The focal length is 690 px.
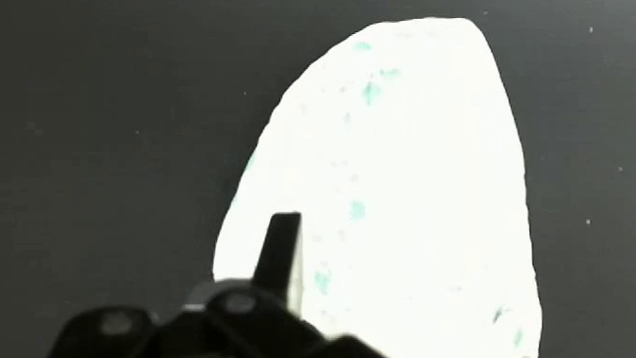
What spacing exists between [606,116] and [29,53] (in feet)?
1.021

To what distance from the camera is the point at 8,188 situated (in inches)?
16.64

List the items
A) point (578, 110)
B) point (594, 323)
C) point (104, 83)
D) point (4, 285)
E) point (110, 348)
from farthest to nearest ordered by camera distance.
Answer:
point (4, 285)
point (104, 83)
point (594, 323)
point (578, 110)
point (110, 348)

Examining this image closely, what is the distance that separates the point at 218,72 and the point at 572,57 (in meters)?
0.181

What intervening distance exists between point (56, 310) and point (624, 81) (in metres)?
0.350

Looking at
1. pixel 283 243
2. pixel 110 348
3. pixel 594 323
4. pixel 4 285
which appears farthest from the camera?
pixel 4 285

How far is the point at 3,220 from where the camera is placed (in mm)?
429

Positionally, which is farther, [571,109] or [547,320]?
[547,320]

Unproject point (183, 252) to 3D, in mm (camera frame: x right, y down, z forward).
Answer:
(-77, 42, 404)

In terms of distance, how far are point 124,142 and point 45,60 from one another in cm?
6.2

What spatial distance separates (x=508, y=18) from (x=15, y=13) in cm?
26.8

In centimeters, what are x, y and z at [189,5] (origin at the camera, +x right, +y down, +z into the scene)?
(-6.7, -9.2, 36.7)

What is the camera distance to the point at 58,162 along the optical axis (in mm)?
410

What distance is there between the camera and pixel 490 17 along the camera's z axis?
33.0cm

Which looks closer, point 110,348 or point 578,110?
point 110,348

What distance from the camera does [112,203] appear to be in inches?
16.05

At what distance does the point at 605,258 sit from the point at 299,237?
0.828ft

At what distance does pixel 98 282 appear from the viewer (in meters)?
0.423

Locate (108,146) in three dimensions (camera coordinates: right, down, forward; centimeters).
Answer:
(-11.8, -1.8, 39.9)

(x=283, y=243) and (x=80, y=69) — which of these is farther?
(x=80, y=69)

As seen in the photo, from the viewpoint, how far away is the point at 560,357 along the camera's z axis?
0.363 meters

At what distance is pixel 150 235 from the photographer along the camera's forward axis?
0.407 m

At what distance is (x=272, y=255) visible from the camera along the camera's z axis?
0.442 feet
